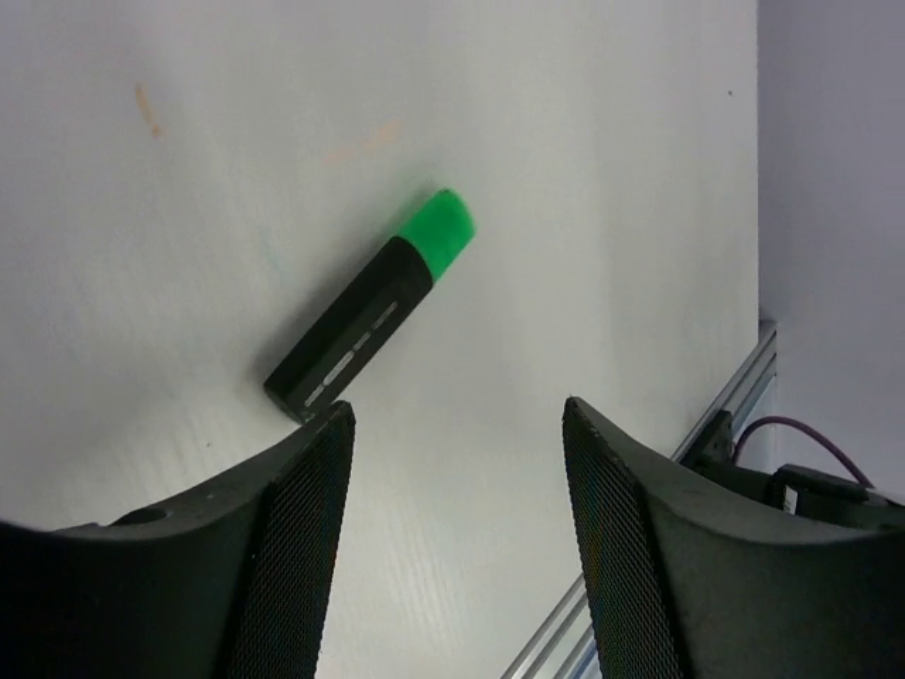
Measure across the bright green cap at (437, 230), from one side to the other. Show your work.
Physical span: about 2.4 cm
Edges: (419, 212), (460, 253)
Span in the image = sqrt((460 - 419)^2 + (253 - 212)^2) = 58 px
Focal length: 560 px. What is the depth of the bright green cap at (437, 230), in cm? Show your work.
Distance from the camera = focal length * physical span / span in the image = 560 * 2.4 / 58 = 23.2 cm
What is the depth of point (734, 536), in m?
0.06
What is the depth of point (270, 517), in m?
0.09
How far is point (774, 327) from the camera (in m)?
0.68
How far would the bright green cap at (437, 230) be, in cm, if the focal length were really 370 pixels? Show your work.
Distance from the camera = focal length * physical span / span in the image = 370 * 2.4 / 58 = 15.3 cm
